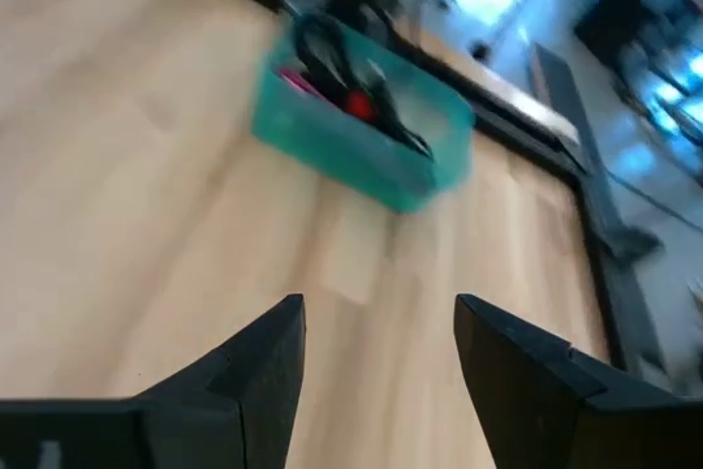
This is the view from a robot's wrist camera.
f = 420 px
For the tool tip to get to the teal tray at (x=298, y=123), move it 5 centimetres to the left, 2 centimetres up and 24 centimetres forward.
